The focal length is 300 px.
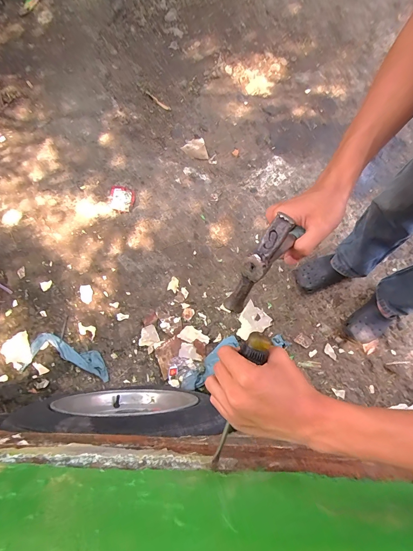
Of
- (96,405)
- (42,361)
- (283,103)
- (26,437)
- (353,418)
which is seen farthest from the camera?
(283,103)

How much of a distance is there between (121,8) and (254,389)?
1.66 meters

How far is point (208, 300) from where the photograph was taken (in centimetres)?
105.1

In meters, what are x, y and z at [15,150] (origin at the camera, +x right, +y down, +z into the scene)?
(-0.750, -0.488, 1.200)

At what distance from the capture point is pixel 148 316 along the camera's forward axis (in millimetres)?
1040

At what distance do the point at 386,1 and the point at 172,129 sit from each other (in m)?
1.06

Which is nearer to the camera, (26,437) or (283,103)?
(26,437)

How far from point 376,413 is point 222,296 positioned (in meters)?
0.79

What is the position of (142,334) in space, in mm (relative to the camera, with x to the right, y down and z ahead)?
(-218, 200, 1022)

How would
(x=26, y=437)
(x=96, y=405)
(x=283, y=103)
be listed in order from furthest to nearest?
(x=283, y=103)
(x=96, y=405)
(x=26, y=437)

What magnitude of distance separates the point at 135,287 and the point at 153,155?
534mm

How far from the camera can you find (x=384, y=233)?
725 millimetres

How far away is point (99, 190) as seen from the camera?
1143 mm

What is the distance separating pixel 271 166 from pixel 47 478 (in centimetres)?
113.2

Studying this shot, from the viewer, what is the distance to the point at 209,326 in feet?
3.38

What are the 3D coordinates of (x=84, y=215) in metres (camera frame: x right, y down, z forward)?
(-0.453, -0.220, 1.125)

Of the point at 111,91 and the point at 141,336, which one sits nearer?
the point at 141,336

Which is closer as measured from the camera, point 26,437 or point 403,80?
point 403,80

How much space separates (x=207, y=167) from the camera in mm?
1193

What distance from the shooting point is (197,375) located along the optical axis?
0.97 metres

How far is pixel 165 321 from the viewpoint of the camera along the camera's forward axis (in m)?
1.03

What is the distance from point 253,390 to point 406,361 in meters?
0.90

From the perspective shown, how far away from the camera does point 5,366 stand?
998 mm
